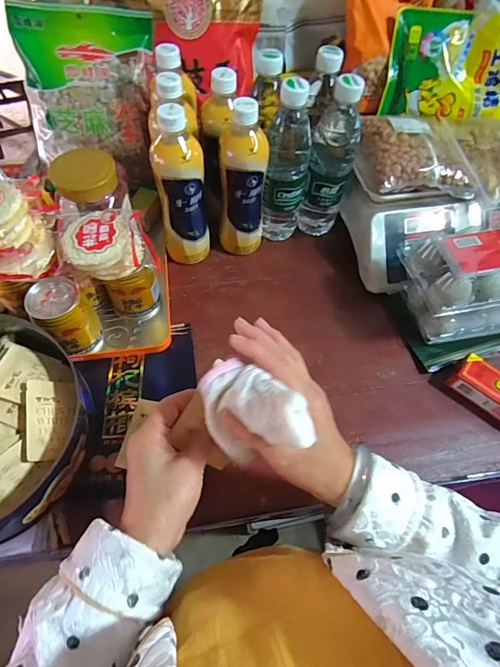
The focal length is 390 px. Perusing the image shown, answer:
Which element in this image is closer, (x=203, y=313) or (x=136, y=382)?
(x=136, y=382)

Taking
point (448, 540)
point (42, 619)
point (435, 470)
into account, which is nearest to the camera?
point (42, 619)

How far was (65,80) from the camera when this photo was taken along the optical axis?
1.645 ft

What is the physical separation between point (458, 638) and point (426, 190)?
46.5 cm

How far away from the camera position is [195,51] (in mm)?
529

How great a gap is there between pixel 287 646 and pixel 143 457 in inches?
5.97

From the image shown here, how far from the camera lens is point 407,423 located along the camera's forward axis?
0.454 metres

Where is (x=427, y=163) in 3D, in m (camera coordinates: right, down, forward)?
(0.215, -0.206, 0.467)

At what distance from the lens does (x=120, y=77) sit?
519 millimetres

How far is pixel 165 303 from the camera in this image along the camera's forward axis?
523 millimetres

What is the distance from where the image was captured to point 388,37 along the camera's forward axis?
52.3cm

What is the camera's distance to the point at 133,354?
0.483 metres

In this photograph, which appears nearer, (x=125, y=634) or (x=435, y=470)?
(x=125, y=634)

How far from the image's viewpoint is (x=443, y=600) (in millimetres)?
182

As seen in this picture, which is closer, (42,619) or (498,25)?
(42,619)

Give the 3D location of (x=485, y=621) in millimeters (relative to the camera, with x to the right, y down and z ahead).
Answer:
(104, 127, 170)

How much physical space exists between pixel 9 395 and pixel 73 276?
13.8cm

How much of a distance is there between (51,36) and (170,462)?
1.768 feet

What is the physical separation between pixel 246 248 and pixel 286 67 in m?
0.303

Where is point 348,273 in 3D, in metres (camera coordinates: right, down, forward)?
(0.140, -0.086, 0.551)

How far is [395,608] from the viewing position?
0.179 meters

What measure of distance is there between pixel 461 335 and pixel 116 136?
536mm

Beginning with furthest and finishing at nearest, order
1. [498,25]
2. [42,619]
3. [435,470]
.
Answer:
[498,25] → [435,470] → [42,619]
